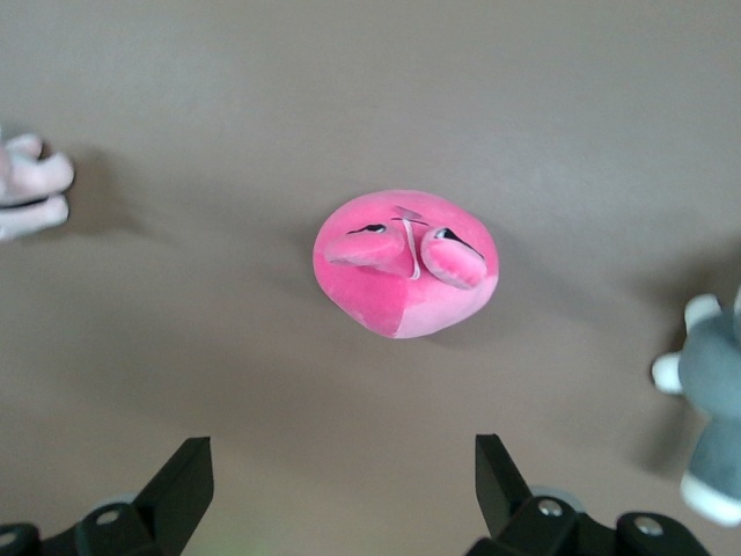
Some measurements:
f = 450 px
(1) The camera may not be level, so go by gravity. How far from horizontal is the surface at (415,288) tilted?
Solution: Around 23°.
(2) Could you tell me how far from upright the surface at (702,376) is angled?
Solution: Around 24°.
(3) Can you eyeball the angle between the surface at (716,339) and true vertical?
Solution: Around 13°.
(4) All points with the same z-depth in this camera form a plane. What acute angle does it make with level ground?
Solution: Around 14°.
